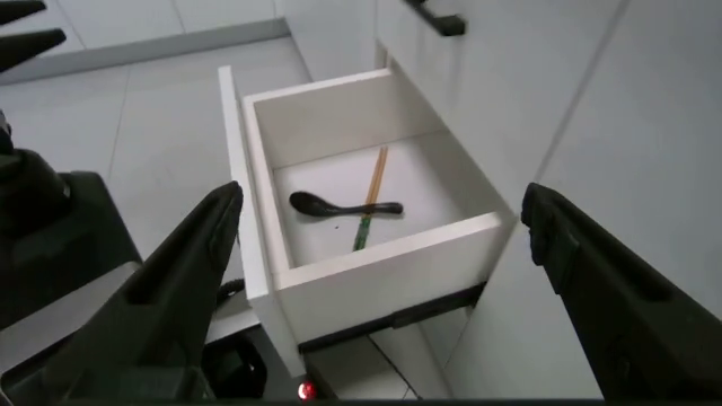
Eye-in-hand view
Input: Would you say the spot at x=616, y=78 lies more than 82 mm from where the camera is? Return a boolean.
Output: True
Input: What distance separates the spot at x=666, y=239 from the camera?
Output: Approx. 19.8 cm.
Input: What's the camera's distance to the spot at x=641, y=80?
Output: Approx. 18.8 cm.
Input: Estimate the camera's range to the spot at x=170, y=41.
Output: Approx. 149.0 cm.
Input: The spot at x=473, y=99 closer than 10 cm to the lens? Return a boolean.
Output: False
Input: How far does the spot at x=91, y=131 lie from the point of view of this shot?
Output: Approx. 129.0 cm.
